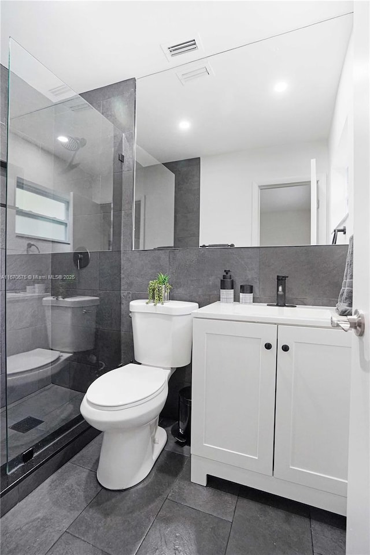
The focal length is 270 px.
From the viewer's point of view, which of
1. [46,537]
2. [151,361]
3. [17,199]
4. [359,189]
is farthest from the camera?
[151,361]

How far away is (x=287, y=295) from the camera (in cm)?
158

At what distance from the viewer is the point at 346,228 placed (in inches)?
58.0

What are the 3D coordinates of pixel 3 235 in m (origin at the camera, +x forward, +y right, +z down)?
(1.39, -0.92, -0.21)

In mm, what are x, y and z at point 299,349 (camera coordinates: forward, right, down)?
(1132, 473, 298)

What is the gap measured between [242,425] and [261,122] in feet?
5.51

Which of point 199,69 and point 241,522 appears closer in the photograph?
point 241,522

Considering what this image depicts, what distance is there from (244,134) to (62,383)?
1.86 metres

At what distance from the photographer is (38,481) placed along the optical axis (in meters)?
1.30

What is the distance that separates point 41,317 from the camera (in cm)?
147

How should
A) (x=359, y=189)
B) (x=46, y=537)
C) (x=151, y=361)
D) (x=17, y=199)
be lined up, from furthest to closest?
1. (x=151, y=361)
2. (x=17, y=199)
3. (x=46, y=537)
4. (x=359, y=189)

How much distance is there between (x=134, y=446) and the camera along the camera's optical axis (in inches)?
51.8

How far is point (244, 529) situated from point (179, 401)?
2.24 ft

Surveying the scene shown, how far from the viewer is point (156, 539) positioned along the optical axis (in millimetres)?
1055

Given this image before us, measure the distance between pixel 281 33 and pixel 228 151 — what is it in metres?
0.68

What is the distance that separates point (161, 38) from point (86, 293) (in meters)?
1.61

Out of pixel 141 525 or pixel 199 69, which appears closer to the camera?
pixel 141 525

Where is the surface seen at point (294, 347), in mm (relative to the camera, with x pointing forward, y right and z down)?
(1137, 454, 290)

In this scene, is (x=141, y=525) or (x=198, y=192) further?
(x=198, y=192)

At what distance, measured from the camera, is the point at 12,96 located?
1.26 m

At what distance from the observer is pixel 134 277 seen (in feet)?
6.55

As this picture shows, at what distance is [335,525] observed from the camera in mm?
1127

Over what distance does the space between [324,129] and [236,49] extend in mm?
732
